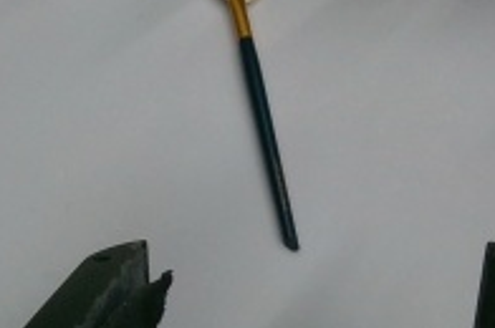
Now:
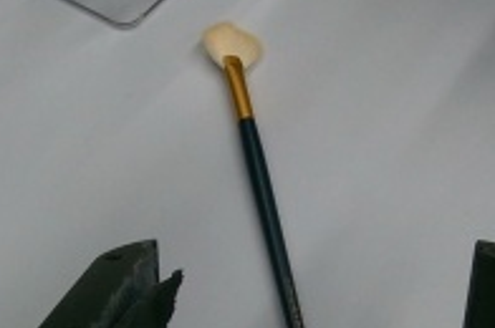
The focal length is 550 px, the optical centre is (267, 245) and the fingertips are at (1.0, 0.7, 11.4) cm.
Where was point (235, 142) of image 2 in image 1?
[235, 61]
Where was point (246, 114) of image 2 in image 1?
[245, 34]
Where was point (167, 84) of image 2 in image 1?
[174, 12]
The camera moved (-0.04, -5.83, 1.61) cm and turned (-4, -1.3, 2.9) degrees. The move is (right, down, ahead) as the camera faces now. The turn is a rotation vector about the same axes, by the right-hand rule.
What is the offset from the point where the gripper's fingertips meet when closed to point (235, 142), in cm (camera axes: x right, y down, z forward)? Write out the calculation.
Match in image 1: (235, 61)
Lens distortion: small
With the camera's turn undone = (235, 61) rotated by (4, 1.3, -2.9) degrees = (236, 19)
Parallax in y = 19 − 142 = -123 px
Pixels from centre = 19 − 245 = -226 px
Depth = (focal length × move down − pixels from centre × move ahead) ÷ parallax = (550 × (-5.83) − (-226) × 1.61) ÷ (-123) = (-3206.5 − (-363.86)) ÷ (-123) = -2842.64 ÷ (-123) = 23.1 cm
Right of the camera = (x − centre x) × depth ÷ focal length = (235 − 267) × 23.1 ÷ 550 = -1.3 cm
Down from the camera = (y − centre y) × depth ÷ focal length = (142 − 245) × 23.1 ÷ 550 = -4.3 cm
From the fingertips = (right, down, depth) − fingertips = (-1.3, -4.3, 23.1) − (1.0, 0.7, 11.4) = (-2.3, -5.0, 11.7) cm
Would closing now pinch that exact spot? no
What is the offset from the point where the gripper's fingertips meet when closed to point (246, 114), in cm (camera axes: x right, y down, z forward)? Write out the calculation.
Match in image 1: (245, 34)
Lens distortion: small
With the camera's turn undone = (245, 34) rotated by (4, 1.3, -2.9) degrees = (245, -10)
Parallax in y = -10 − 114 = -124 px
Pixels from centre = -10 − 245 = -255 px
Depth = (focal length × move down − pixels from centre × move ahead) ÷ parallax = (550 × (-5.83) − (-255) × 1.61) ÷ (-124) = (-3206.5 − (-410.55)) ÷ (-124) = -2795.95 ÷ (-124) = 22.5 cm
Right of the camera = (x − centre x) × depth ÷ focal length = (246 − 267) × 22.5 ÷ 550 = -0.9 cm
Down from the camera = (y − centre y) × depth ÷ focal length = (114 − 245) × 22.5 ÷ 550 = -5.4 cm
From the fingertips = (right, down, depth) − fingertips = (-0.9, -5.4, 22.5) − (1.0, 0.7, 11.4) = (-1.9, -6.1, 11.1) cm
Would closing now pinch that exact spot? no
